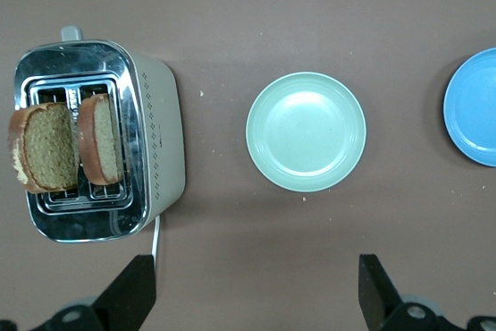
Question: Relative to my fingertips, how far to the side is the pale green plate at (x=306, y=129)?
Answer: To line the gripper up with the pale green plate, it needs to move 2.1 in right.

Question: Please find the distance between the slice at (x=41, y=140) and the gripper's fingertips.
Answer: The separation between the fingertips and the slice at (x=41, y=140) measures 13.9 in.

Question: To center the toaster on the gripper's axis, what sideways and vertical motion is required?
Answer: You point straight at the toaster after moving 9.7 in left and 4.4 in up.

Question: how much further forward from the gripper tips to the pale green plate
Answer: Moving straight along its axis, the tool tip reaches the level of the pale green plate after 17.0 in.

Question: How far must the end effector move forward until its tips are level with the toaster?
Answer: The forward distance from the fingertips along the gripper's pointing direction to the toaster is 10.2 in.

